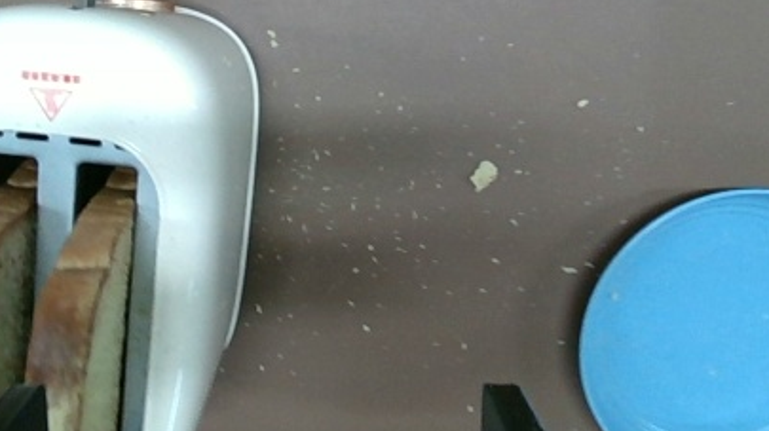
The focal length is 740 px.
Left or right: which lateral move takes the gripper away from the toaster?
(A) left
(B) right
(B)
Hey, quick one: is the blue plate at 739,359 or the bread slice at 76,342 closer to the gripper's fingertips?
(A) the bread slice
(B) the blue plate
(A)
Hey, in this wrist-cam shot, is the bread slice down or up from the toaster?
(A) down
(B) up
(A)
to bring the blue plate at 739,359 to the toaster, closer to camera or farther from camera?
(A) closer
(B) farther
(A)
